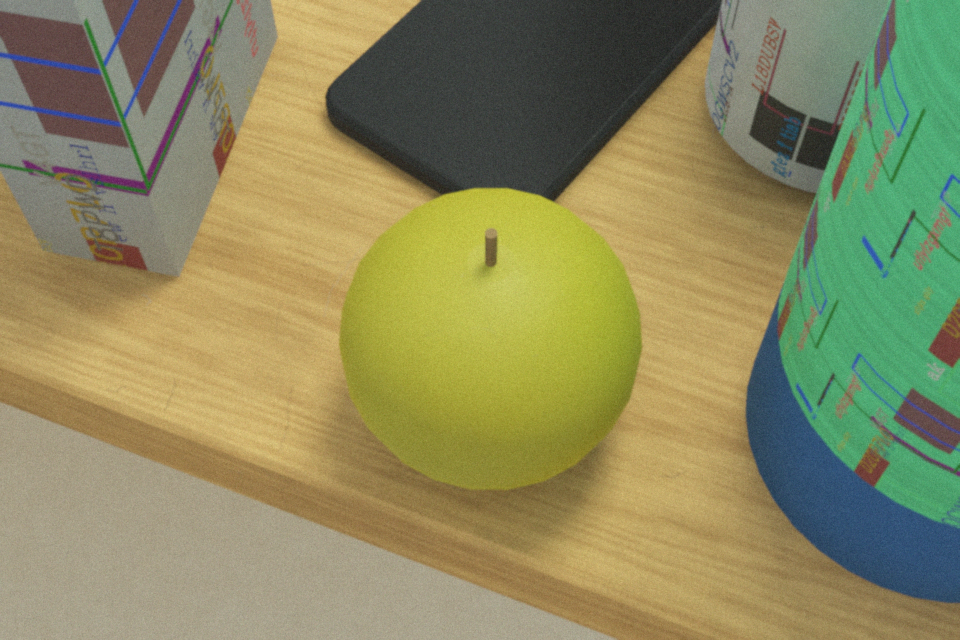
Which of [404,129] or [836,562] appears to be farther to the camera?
[404,129]

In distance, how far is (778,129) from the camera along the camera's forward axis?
1.054 feet

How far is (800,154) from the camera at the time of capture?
324mm

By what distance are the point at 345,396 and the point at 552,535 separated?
0.202 feet

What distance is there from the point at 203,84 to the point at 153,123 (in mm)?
31

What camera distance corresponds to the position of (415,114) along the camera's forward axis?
34.5 centimetres

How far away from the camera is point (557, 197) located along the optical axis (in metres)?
0.34

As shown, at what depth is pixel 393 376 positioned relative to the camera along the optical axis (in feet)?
0.84

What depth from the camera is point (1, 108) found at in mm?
280

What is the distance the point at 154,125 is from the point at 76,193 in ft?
0.09

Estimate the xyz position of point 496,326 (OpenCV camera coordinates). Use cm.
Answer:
(0.3, 0.1, 25.0)

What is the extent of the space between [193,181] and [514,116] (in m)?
0.09

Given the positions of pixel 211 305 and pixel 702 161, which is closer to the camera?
pixel 211 305

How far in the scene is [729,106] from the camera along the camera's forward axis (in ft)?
1.09

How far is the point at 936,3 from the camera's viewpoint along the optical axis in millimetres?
177

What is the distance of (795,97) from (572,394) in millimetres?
106

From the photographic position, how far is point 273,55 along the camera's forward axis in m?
0.37

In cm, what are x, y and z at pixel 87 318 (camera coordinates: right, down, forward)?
(-10.0, 0.0, 32.2)

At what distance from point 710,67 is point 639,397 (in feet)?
0.32

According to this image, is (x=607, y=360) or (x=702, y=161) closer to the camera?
(x=607, y=360)

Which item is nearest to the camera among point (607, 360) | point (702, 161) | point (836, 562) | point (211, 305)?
point (607, 360)

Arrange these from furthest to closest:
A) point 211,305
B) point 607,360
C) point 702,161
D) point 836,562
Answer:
point 702,161 > point 211,305 > point 836,562 > point 607,360

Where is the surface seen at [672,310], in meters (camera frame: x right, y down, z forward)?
(0.049, -0.002, 0.322)
